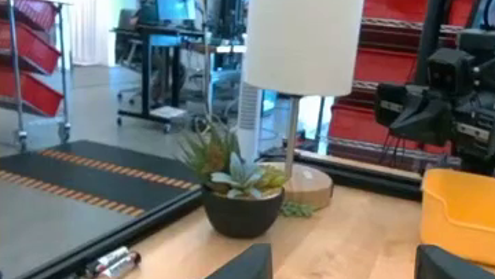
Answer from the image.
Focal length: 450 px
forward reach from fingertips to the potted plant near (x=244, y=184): 369 mm
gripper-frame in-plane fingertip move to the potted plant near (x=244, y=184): 85 mm to the left, 111 mm down
